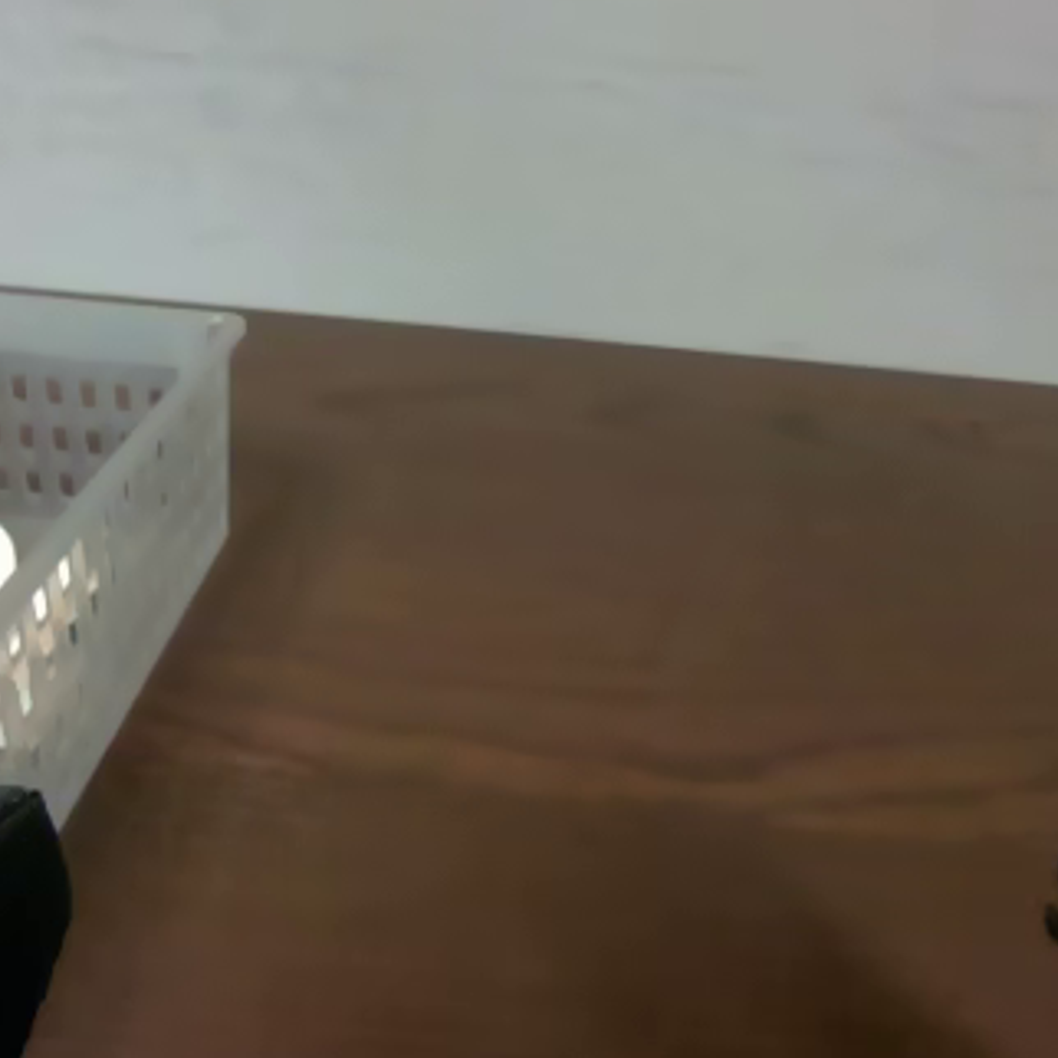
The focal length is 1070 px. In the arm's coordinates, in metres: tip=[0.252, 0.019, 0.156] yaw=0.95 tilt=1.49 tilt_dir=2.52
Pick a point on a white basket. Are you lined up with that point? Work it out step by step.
White basket: pixel (14, 409)
Spot straight below the gripper: below the picture
Gap right in the picture ≈ -0.197 m
Gap up in the picture ≈ 0.297 m
Picture right, in the arm's axes = (cos(yaw), sin(yaw)) = (cos(0.95), sin(0.95)) = (0.582, 0.813)
Picture up, in the arm's axes = (-sin(yaw), cos(yaw)) = (-0.813, 0.582)
Move = gap right × picture right + gap up × picture up = -0.197 × (0.582, 0.813) + 0.297 × (-0.813, 0.582) = (-0.356, 0.013) m
New position = tip + move = (0.252, 0.019) + (-0.356, 0.013) = (-0.104, 0.032) m
Distance to move = √((-0.356)² + 0.013²) = 0.356 m
Lined up (within 0.02 m)? 0.356 ≥ 0.02, so no
